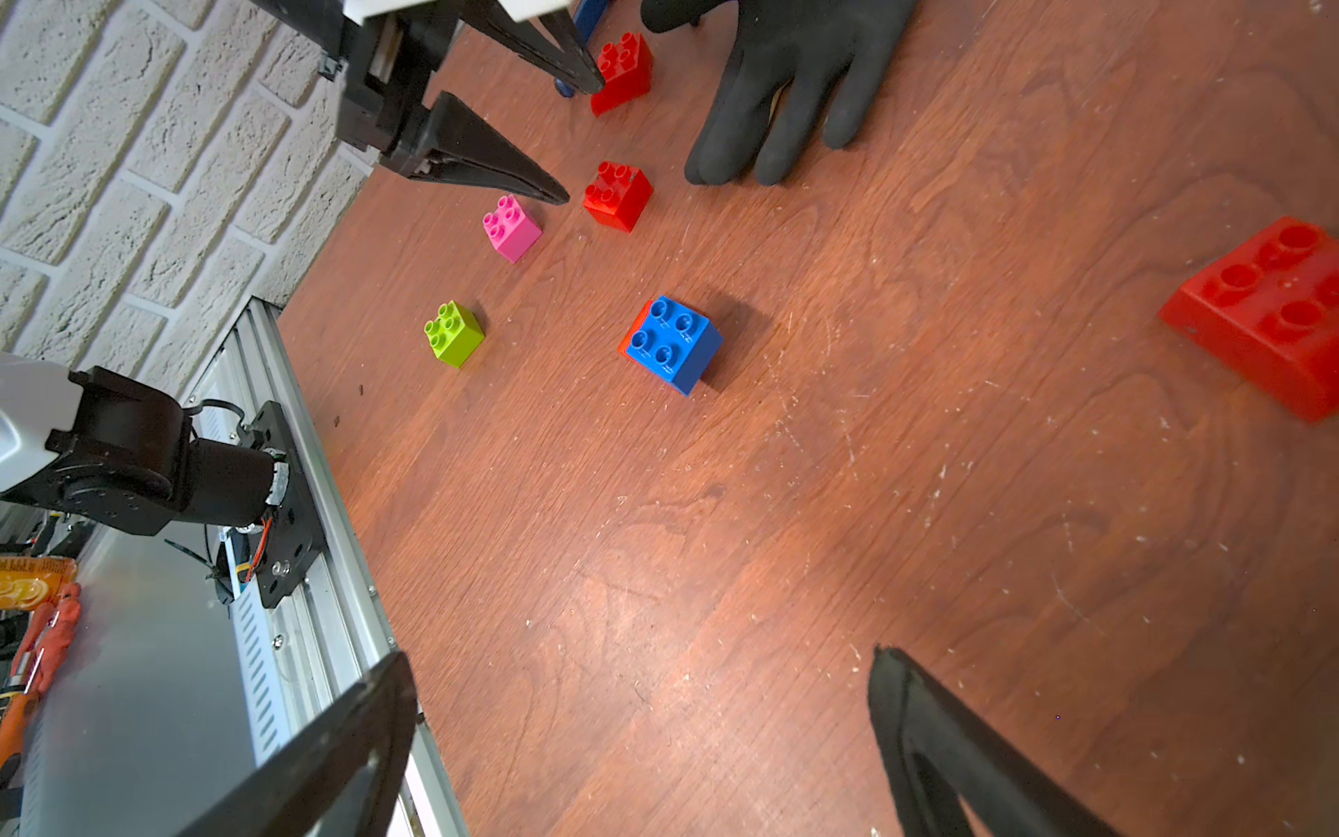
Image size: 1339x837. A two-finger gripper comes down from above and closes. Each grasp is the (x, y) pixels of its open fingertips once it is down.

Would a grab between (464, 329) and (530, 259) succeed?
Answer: No

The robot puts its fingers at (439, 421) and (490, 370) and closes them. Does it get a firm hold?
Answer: No

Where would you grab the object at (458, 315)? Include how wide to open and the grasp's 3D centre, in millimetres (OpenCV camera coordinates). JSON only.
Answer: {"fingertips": [[452, 297], [472, 376]], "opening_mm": 77, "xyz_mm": [-136, -52, 346]}

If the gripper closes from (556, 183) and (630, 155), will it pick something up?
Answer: No

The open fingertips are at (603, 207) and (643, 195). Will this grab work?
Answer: No

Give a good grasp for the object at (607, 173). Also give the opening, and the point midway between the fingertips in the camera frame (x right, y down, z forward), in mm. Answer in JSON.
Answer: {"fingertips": [[604, 243], [640, 165]], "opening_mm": 53, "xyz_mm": [-15, -123, 299]}

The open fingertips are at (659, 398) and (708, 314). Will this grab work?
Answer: Yes

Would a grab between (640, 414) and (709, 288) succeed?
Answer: Yes

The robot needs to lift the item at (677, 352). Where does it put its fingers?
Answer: [[643, 416], [728, 296]]

